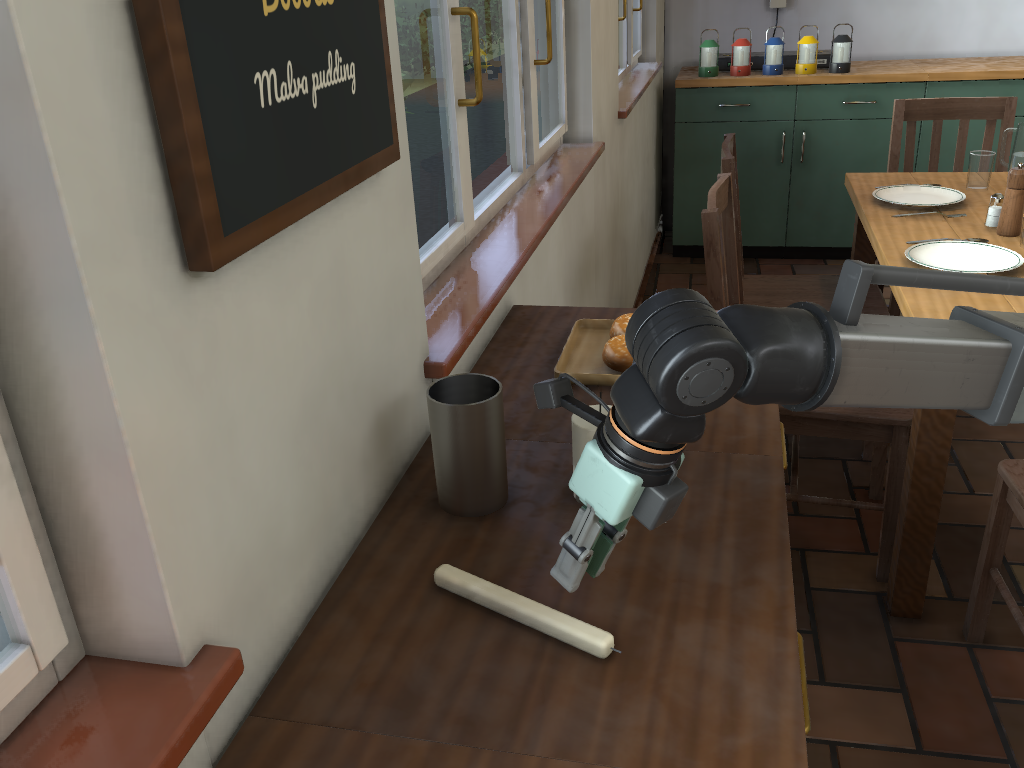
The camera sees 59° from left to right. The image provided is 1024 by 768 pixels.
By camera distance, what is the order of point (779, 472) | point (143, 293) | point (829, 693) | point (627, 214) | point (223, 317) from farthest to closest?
point (627, 214) > point (829, 693) > point (779, 472) > point (223, 317) > point (143, 293)

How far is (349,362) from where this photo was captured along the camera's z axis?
94.3 cm

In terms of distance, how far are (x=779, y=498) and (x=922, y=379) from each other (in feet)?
1.13

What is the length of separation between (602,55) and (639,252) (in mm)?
1468

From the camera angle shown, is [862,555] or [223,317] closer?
[223,317]

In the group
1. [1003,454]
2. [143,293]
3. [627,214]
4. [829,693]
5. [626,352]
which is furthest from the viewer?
[627,214]

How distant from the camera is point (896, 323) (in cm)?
70.8

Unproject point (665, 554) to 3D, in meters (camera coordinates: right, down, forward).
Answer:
(0.157, 0.175, 0.928)

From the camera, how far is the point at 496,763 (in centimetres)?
69.6

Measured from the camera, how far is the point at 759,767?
680mm

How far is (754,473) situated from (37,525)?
75.1cm

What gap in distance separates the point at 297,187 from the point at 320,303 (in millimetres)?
142

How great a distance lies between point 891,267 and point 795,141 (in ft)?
12.91

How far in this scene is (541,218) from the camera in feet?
5.93

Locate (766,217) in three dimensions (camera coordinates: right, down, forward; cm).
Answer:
(126.4, -82.7, 449.1)

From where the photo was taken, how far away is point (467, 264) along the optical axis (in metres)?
1.55

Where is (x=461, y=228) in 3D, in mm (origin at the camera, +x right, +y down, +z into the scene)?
(-86, -266, 1546)

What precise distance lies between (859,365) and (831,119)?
399.0cm

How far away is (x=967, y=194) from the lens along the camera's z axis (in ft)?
8.78

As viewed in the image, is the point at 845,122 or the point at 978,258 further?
the point at 845,122

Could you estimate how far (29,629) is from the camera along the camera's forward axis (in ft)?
1.99

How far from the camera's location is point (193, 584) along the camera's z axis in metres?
0.68

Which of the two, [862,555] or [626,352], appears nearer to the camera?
[626,352]
